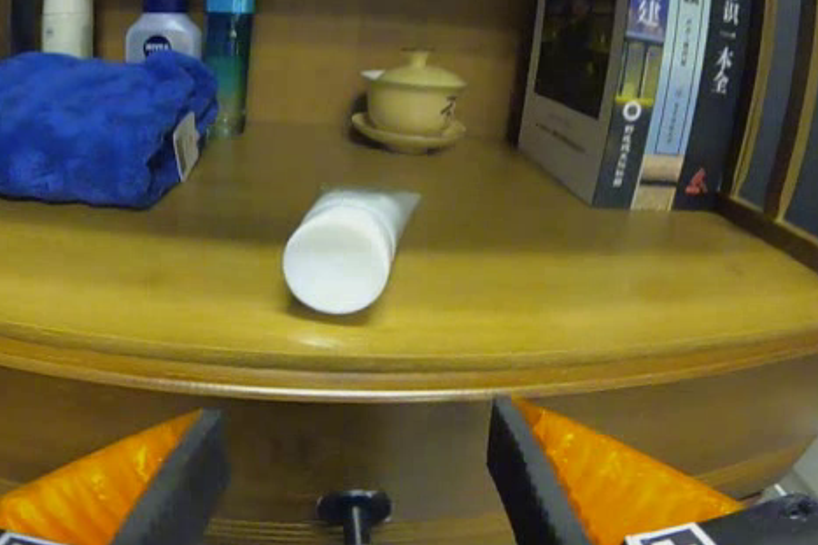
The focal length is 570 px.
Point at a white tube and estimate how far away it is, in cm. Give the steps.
Pixel: (344, 249)
Edges: (296, 226), (391, 263)
Size in pixels = sqrt((391 - 296)**2 + (263 - 226)**2) = 102 px
True size ~ 3.6 cm
Depth = focal length * true size / size in pixels = 570 * 3.6 / 102 = 20.1 cm
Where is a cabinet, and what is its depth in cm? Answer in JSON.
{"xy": [344, 451], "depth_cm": 17.9}
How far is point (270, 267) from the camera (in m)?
0.24
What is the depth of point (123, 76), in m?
0.36
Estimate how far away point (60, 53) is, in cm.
39.8
